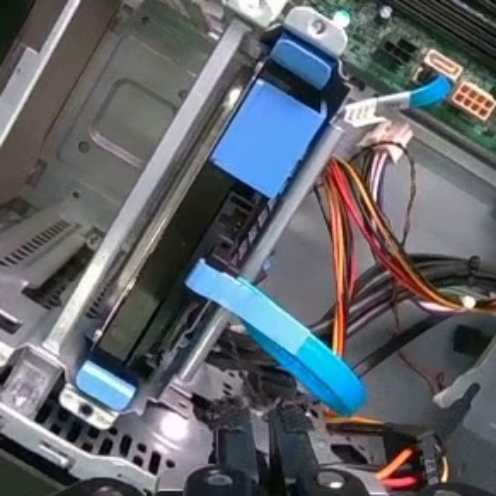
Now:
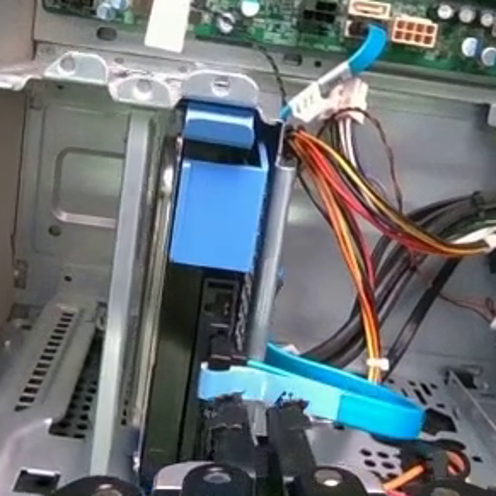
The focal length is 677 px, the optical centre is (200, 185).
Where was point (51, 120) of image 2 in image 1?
[124, 49]
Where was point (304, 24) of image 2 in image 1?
[381, 54]
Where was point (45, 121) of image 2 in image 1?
[118, 47]
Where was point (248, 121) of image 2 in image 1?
[328, 66]
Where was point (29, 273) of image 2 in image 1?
[44, 175]
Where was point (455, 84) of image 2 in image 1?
[490, 166]
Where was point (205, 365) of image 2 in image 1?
[203, 260]
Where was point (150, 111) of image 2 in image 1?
[248, 26]
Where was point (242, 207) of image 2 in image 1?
[290, 140]
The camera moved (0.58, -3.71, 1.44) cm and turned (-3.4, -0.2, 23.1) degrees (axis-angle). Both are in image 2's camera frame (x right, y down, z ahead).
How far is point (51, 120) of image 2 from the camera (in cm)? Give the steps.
Match in image 1: (124, 49)
Lens distortion: small
Without the rotation = (124, 49) rotated by (3.4, 0.2, -23.1) degrees = (70, 49)
Disparity in y = 49 - 120 = -71 px
Pixels from centre = 49 - 185 = -136 px
Depth = (focal length * move down - pixels from centre * move ahead) / disparity = (677 * (-3.71) - (-136) * 1.44) / (-71) = (-2511.67 - (-195.84)) / (-71) = -2315.83 / (-71) = 32.6 cm
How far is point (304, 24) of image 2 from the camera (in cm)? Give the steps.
Match in image 1: (381, 54)
Lens distortion: small
Without the rotation = (381, 54) rotated by (3.4, 0.2, -23.1) degrees = (311, -50)
Disparity in y = -50 - 24 = -74 px
Pixels from centre = -50 - 185 = -235 px
Depth = (focal length * move down - pixels from centre * move ahead) / disparity = (677 * (-3.71) - (-235) * 1.44) / (-74) = (-2511.67 - (-338.4)) / (-74) = -2173.27 / (-74) = 29.4 cm
